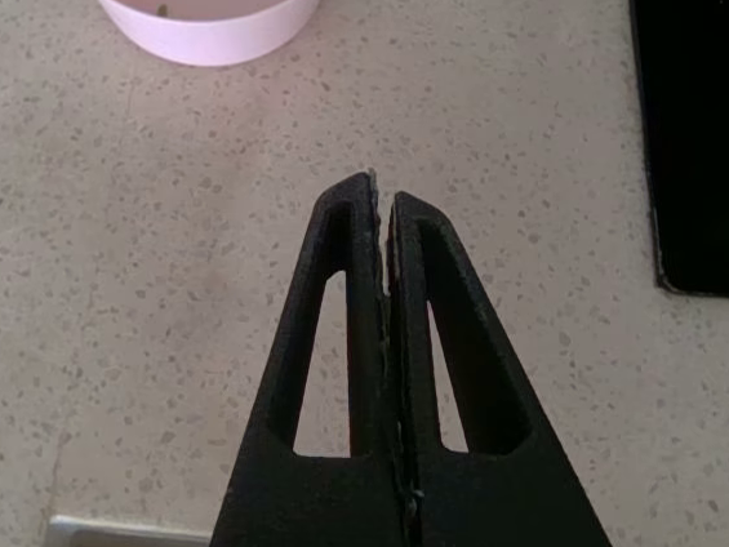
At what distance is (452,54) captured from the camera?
35.9 centimetres

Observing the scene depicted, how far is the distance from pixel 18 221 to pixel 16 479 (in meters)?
0.097

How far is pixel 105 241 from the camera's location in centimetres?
31.2

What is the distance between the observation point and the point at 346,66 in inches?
13.85

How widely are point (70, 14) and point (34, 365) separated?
0.515 feet

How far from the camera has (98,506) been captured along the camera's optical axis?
0.276m

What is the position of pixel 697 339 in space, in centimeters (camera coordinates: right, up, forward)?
(11.9, -2.4, 31.5)

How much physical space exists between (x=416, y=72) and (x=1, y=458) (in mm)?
220

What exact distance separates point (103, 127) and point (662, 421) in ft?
0.777

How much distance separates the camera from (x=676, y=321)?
31.7 centimetres

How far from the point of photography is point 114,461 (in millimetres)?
282

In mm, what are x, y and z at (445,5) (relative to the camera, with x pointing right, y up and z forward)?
(35, 118, 370)

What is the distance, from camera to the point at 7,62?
338 mm

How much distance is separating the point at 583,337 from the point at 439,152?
0.296ft

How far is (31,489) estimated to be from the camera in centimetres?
27.6

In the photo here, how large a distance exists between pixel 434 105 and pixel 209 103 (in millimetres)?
92

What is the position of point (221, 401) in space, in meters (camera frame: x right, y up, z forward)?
(-0.051, -0.045, 0.293)

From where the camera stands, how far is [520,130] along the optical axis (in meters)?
0.346
